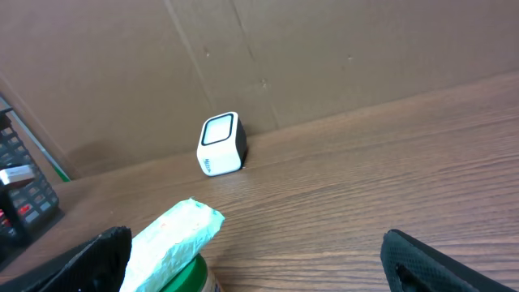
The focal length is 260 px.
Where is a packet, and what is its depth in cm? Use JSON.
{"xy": [174, 239], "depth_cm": 23.1}
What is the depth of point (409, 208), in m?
0.31
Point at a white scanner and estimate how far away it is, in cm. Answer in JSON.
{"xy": [220, 143], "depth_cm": 53.0}
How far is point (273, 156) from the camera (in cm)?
53.6
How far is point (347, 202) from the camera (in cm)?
35.1
